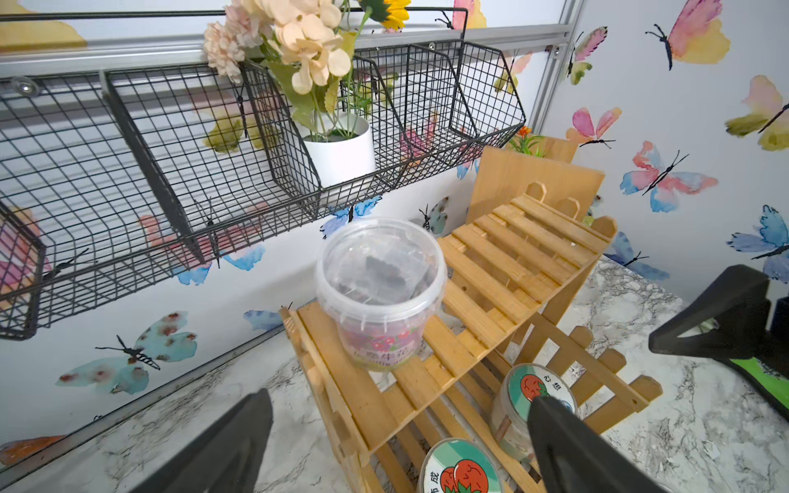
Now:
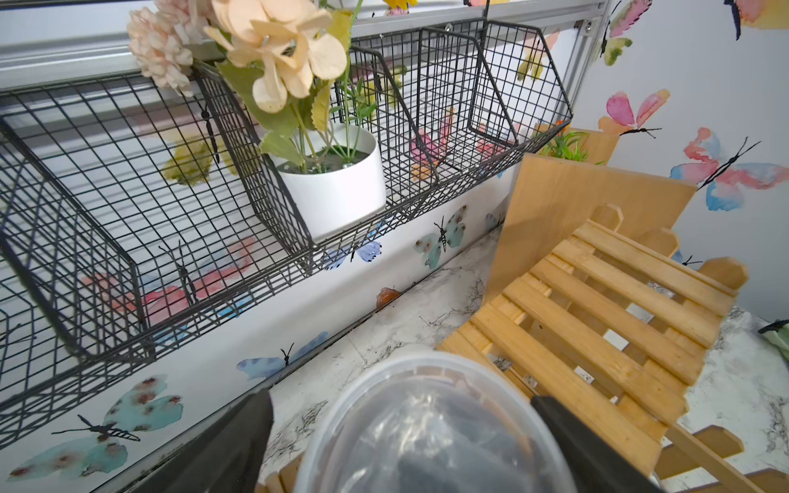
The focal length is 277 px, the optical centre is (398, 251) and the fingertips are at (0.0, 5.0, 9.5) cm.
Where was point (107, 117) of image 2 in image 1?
[179, 93]
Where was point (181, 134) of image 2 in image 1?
[226, 110]
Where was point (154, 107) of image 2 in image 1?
[210, 89]
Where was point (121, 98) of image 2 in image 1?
[190, 81]
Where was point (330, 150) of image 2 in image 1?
[335, 131]
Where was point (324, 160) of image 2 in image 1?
[330, 138]
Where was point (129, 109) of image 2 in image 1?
[194, 89]
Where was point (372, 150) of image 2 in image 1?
[365, 132]
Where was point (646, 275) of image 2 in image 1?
[554, 228]
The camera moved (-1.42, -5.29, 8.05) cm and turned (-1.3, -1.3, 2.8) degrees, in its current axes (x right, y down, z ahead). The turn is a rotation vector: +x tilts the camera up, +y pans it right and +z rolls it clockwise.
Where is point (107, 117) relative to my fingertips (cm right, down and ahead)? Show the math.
In image 1: (179, 93)
Lens distortion: small
Corrected for the turn = (179, 93) rotated by (1.3, 1.3, -2.8) degrees = (179, 98)
Parallax in x = 179 - 107 = 72 px
Pixels from centre = 179 - 398 = -219 px
Depth = (focal length × move right - pixels from centre × move ahead) / parallax = (277 × (-1.42) - (-219) × 8.05) / 72 = (-393.34 - (-1762.95)) / 72 = 1369.61 / 72 = 19.0 cm
Right of the camera ≈ -20.0 cm
Down from the camera ≈ -8.6 cm
Offset = (right, down, depth) - fingertips = (-20.0, -8.6, 19.0) - (0.0, 5.0, 9.5) = (-20.0, -13.6, 9.5) cm
Between the fingers? no
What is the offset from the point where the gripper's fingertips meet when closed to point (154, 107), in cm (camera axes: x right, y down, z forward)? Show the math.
In image 1: (210, 89)
Lens distortion: small
Corrected for the turn = (210, 89) rotated by (1.3, 1.3, -2.8) degrees = (209, 92)
Parallax in x = 209 - 154 = 55 px
Pixels from centre = 209 - 398 = -189 px
Depth = (focal length × move right - pixels from centre × move ahead) / parallax = (277 × (-1.42) - (-189) × 8.05) / 55 = (-393.34 - (-1521.45)) / 55 = 1128.11 / 55 = 20.5 cm
Right of the camera ≈ -18.1 cm
Down from the camera ≈ -10.0 cm
Offset = (right, down, depth) - fingertips = (-18.1, -10.0, 20.5) - (0.0, 5.0, 9.5) = (-18.1, -15.0, 11.0) cm
Between the fingers? no
